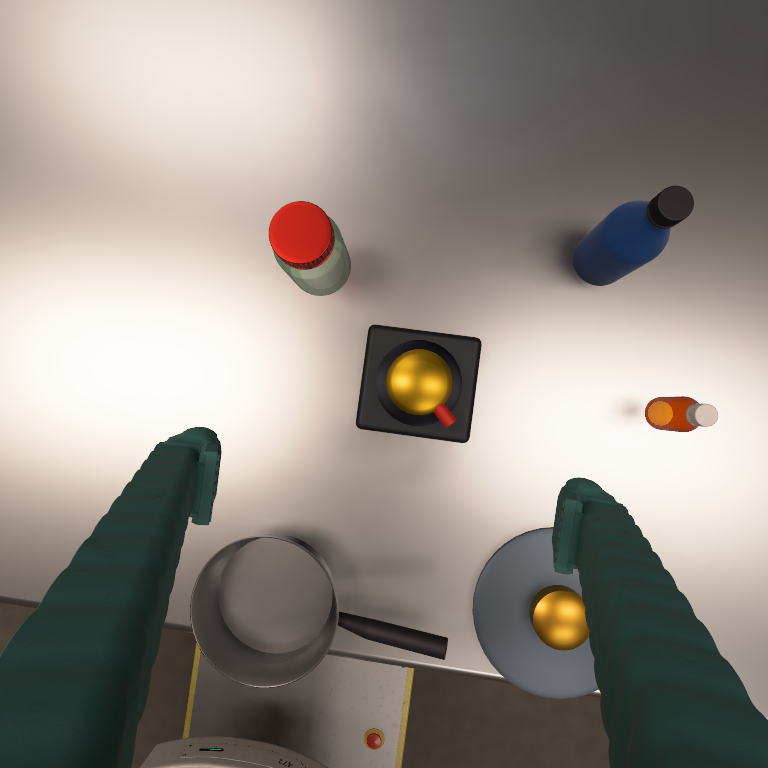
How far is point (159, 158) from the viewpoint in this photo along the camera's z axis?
26.00 inches

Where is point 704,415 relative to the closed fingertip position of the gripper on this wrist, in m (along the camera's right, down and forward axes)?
(0.327, -0.030, 0.228)

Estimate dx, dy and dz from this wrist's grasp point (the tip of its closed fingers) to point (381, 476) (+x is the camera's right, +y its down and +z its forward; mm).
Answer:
(-5, 52, 336)

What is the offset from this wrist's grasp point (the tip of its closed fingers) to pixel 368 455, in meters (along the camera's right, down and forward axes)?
(-0.021, 0.026, 0.338)

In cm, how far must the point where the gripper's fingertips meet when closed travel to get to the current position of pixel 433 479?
34.3

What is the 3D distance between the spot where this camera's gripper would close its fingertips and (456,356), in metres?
0.34

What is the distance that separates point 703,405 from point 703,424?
19 millimetres

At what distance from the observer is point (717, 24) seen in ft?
2.09

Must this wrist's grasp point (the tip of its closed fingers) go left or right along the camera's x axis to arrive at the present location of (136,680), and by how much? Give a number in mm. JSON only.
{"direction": "left", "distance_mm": 45}

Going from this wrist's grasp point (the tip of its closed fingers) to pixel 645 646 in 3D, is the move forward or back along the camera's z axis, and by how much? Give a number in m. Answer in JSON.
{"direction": "back", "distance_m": 0.181}

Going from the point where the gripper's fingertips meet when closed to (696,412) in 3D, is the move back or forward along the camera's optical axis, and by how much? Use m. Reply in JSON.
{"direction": "forward", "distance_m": 0.229}

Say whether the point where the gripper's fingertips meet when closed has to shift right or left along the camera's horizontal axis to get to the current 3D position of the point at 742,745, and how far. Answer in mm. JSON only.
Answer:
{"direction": "right", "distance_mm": 58}

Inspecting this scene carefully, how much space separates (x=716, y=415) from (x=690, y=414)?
23 mm

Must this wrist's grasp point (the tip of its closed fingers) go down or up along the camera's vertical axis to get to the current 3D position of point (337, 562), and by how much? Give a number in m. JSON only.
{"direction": "down", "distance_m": 0.157}

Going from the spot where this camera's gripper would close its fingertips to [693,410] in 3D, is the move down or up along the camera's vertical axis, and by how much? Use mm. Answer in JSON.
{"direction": "up", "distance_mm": 35}

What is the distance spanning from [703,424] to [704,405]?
2.0cm

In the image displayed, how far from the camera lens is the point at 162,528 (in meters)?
0.15

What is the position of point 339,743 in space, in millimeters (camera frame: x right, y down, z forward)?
(-103, 829, 1181)

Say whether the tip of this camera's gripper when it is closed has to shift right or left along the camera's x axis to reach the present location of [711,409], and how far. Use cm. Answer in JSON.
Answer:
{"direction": "right", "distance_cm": 33.4}

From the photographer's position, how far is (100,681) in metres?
0.08
